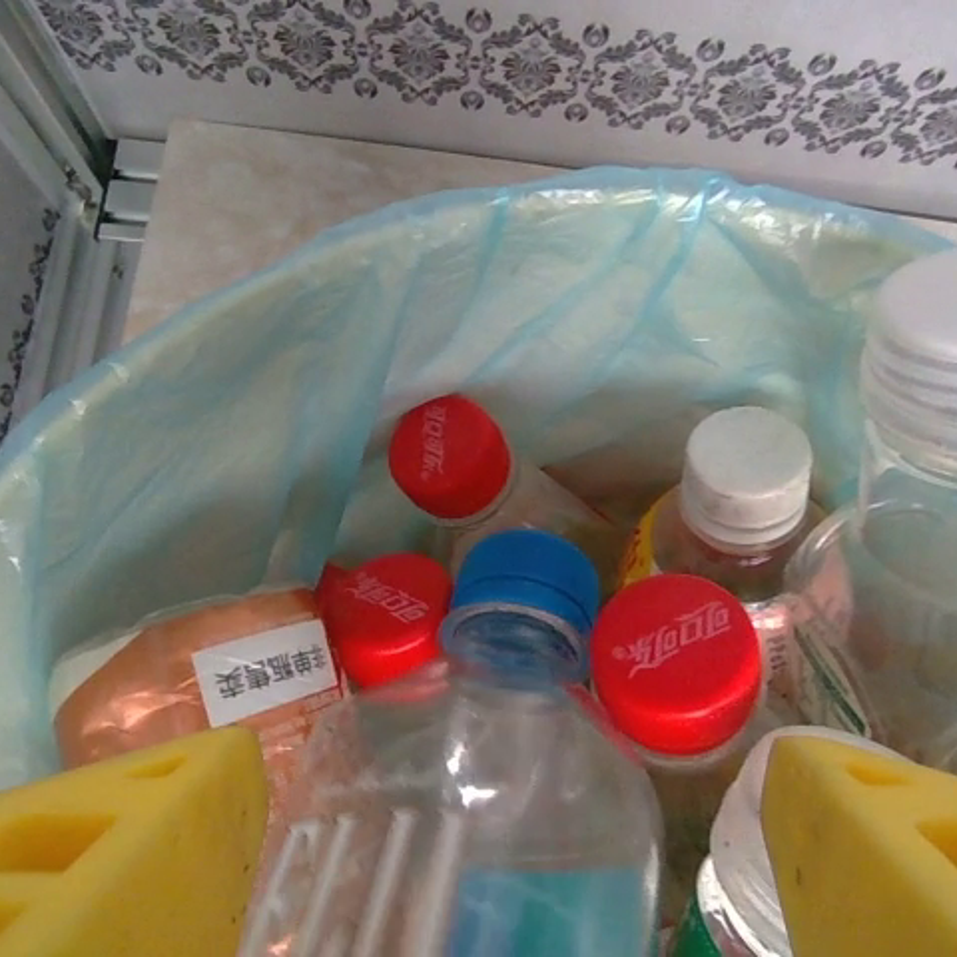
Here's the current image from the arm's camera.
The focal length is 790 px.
Poking the white cap at (746, 469) so it moves away from the image's vertical centre line: right or left side? Answer: left
Is the white cap at (746, 469) neither right of the centre nor in the exact middle of the photo? Answer: no
